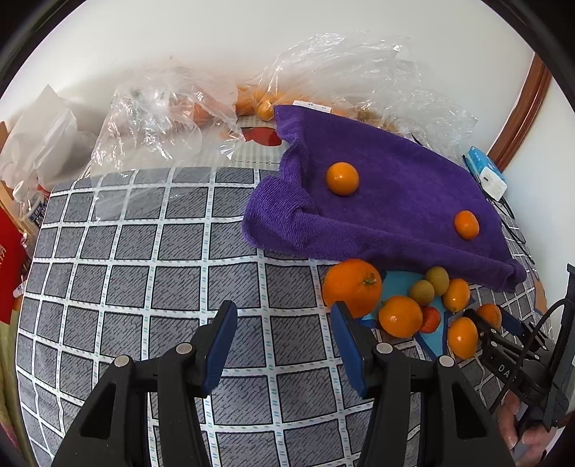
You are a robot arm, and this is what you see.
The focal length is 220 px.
Relative to the point at <235, 356>, the point at <134, 134> is further back by fifty-two millimetres.
Taking depth into account, the point at <340, 310> and the point at <151, 386> are ninety millimetres apart.
The point at <151, 386> appears at a camera distance of sixty millimetres.
distance from the point at <134, 134> to the point at <283, 230> is roughly two hundred millimetres
With the point at <340, 310> set to zero depth, the point at <144, 134> sits at eighty millimetres.
